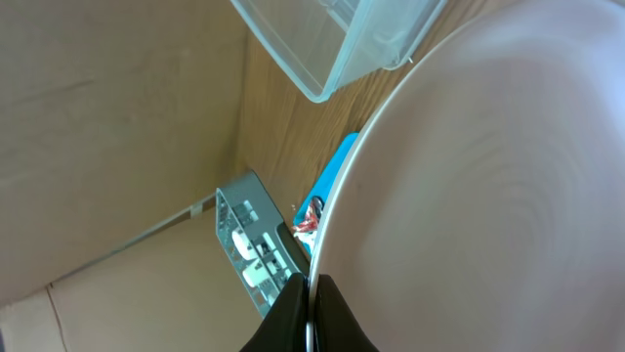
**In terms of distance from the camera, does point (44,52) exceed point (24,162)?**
no

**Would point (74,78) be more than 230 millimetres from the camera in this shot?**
yes

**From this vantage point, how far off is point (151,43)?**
462 millimetres

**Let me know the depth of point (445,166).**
115 millimetres

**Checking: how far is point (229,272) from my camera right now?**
1205 millimetres

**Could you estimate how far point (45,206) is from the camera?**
619 millimetres

